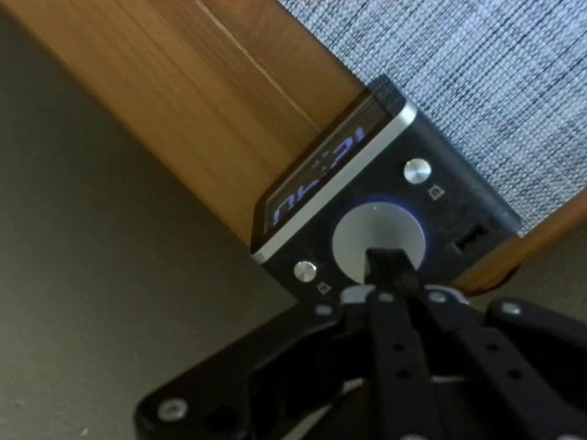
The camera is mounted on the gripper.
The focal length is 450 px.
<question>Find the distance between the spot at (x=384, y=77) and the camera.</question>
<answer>8.4 inches</answer>
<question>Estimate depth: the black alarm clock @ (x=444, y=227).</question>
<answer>7.2 inches</answer>
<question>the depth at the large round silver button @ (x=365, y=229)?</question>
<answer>7.3 inches</answer>
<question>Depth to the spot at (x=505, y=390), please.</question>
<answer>3.2 inches</answer>
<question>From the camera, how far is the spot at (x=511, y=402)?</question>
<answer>3.1 inches</answer>
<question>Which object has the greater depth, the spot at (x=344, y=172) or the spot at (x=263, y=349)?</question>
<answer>the spot at (x=344, y=172)</answer>
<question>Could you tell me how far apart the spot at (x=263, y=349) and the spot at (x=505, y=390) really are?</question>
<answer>2.0 inches</answer>
